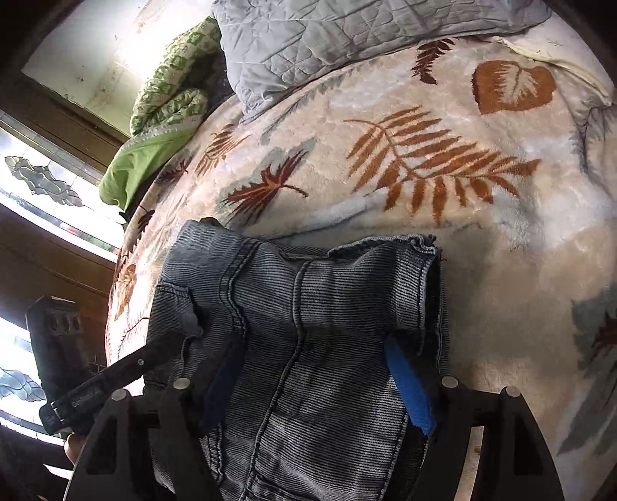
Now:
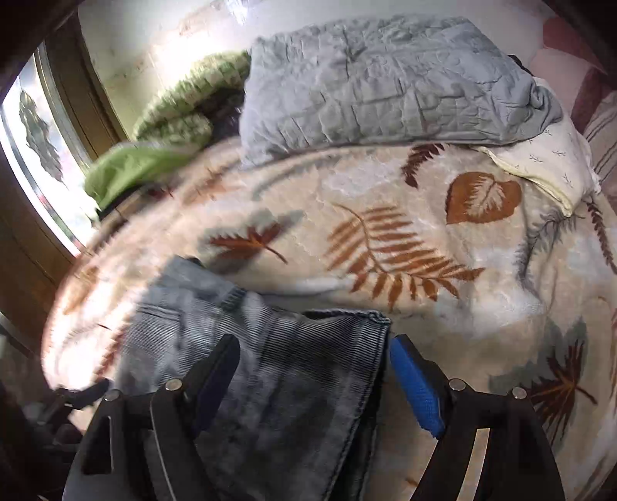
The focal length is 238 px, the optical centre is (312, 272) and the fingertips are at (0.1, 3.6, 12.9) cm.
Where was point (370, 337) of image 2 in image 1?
[411, 277]
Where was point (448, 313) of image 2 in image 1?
[510, 218]
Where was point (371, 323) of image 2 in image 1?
[412, 255]
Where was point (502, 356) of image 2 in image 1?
[584, 273]
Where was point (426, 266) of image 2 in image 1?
[470, 163]
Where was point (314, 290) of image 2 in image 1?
[341, 217]
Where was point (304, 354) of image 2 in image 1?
[338, 306]
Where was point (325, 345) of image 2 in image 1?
[359, 292]
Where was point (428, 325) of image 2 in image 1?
[488, 237]
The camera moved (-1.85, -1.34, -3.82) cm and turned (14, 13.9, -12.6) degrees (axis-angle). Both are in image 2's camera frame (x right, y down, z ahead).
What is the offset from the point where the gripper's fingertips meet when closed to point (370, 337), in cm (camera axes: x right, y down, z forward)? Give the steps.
Same point in image 1: (411, 277)
Lens distortion: too large to triangulate
Estimated depth ≈ 13.3 cm
Right of the camera ≈ 3.4 cm
Down from the camera ≈ 3.8 cm
Offset = (right, down, depth) - fingertips = (3.4, 3.8, 13.3) - (0.1, 3.6, 12.9) = (3.3, 0.2, 0.4) cm
Would the fingertips close on that exact spot? maybe
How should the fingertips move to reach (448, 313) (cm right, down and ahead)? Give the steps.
Same point in image 1: (510, 218)
Lens distortion: too large to triangulate
Estimated depth ≈ 16.2 cm
Right of the camera ≈ 10.6 cm
Down from the camera ≈ 3.2 cm
Offset = (right, down, depth) - fingertips = (10.6, 3.2, 16.2) - (0.1, 3.6, 12.9) = (10.5, -0.4, 3.3) cm
Would the fingertips close on that exact spot? no
